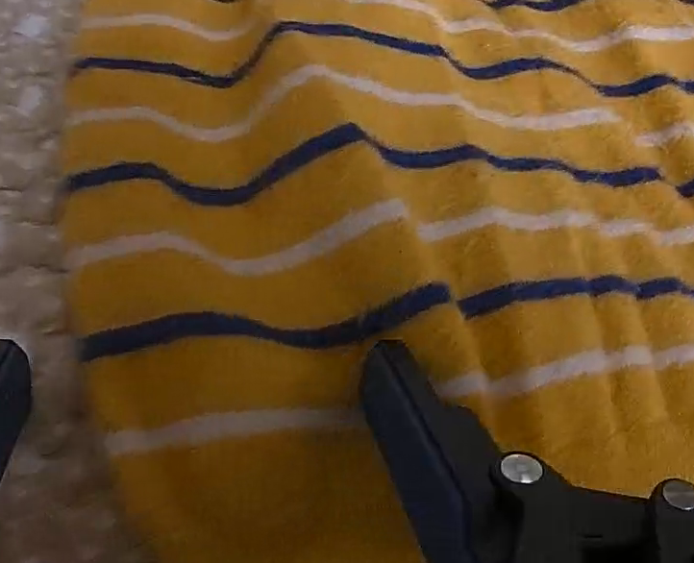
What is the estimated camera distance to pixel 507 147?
0.16 metres

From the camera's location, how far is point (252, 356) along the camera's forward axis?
0.12 metres

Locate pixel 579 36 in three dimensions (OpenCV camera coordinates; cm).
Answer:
(8.9, -8.3, 19.1)

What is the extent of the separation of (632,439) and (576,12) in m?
0.15

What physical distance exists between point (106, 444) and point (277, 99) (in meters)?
0.09

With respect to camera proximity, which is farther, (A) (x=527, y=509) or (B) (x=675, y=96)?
(B) (x=675, y=96)

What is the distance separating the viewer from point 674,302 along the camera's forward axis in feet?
0.47

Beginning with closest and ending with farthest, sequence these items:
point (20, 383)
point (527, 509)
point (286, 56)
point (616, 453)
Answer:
point (527, 509) → point (20, 383) → point (616, 453) → point (286, 56)

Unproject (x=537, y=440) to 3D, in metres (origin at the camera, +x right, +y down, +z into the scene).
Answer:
(0.042, 0.034, 0.120)

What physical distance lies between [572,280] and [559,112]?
0.199ft

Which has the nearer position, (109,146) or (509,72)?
(109,146)

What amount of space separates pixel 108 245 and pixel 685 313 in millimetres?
150

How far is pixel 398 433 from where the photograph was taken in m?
0.10

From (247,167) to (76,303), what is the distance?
2.07 inches

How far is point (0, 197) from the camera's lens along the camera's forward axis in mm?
137

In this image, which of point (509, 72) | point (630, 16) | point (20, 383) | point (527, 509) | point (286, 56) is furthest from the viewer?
point (630, 16)

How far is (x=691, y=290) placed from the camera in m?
0.15

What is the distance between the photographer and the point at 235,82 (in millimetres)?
154

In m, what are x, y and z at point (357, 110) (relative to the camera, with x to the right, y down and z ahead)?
(0.003, -0.043, 0.146)

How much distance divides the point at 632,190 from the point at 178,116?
0.437ft

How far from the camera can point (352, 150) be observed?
140 mm

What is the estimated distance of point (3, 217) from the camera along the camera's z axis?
135mm
